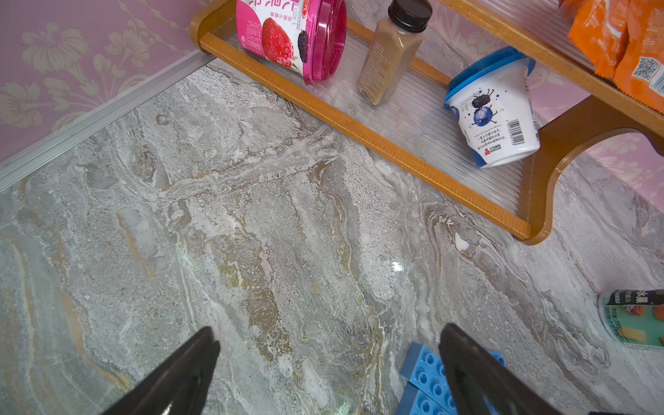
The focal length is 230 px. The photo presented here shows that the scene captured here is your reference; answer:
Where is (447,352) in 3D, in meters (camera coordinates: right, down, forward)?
(0.046, 0.054, 0.090)

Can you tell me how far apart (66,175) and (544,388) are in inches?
20.51

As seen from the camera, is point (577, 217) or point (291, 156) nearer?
point (291, 156)

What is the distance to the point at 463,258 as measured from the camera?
0.282 meters

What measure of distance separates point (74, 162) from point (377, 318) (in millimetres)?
323

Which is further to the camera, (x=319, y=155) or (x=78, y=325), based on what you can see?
(x=319, y=155)

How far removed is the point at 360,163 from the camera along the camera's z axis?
0.294 meters

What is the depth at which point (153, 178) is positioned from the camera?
22.9 centimetres

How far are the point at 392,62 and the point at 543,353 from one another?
354 millimetres

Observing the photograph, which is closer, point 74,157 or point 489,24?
point 489,24

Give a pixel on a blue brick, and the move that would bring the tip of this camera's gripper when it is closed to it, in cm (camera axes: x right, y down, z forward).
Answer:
(424, 374), offset (8.4, 9.1, 11.2)

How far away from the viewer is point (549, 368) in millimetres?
261

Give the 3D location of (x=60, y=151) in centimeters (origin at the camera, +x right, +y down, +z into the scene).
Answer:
(-25.3, -4.6, 21.8)

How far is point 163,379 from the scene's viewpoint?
67mm

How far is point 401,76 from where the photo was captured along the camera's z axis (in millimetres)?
293

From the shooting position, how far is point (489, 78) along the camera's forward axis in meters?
0.274

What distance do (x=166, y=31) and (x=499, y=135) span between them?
43.0 cm

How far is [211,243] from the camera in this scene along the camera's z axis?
22.2 centimetres
